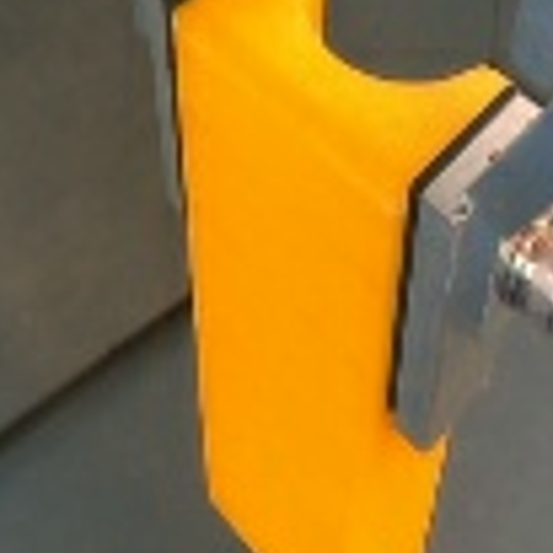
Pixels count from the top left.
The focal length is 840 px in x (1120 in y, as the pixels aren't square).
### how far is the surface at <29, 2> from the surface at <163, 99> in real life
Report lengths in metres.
~0.129 metres

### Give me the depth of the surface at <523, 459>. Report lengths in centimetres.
~26.0 centimetres

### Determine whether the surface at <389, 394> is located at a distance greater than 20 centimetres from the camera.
Nope

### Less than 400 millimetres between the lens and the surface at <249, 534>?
Yep

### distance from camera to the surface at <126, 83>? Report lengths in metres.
~0.269 metres

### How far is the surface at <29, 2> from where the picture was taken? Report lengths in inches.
~10.0 inches

